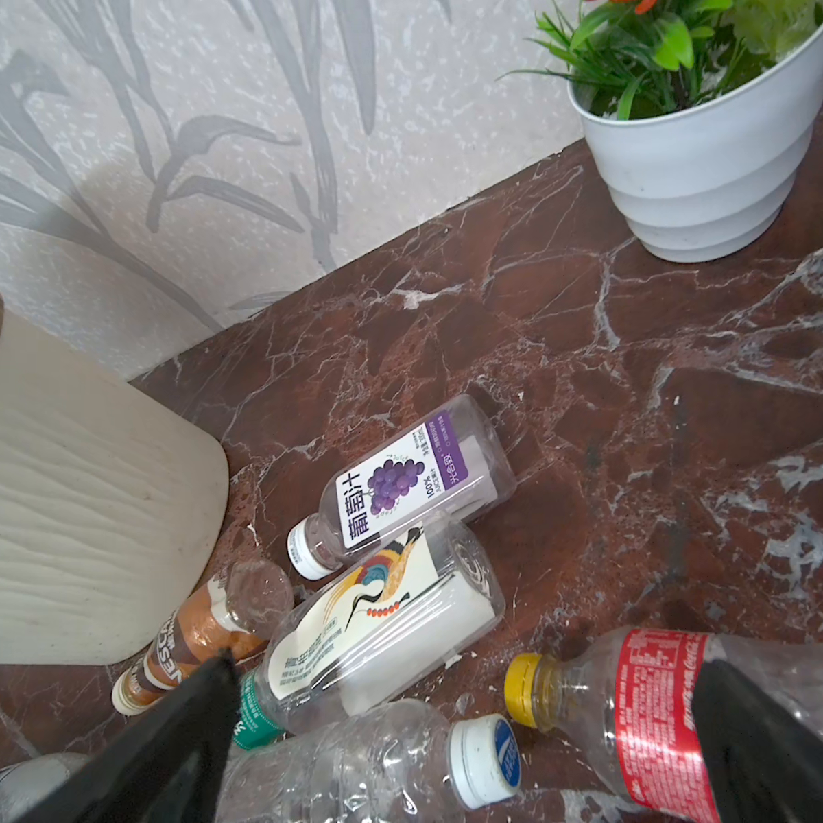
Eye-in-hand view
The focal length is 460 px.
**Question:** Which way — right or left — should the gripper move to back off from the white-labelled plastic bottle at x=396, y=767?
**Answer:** right

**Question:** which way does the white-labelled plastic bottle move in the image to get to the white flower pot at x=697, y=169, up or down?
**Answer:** up

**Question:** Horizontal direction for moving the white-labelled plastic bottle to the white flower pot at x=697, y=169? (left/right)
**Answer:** right

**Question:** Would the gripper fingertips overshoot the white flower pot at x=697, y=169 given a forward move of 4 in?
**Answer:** no

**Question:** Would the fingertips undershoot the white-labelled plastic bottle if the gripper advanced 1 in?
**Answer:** yes

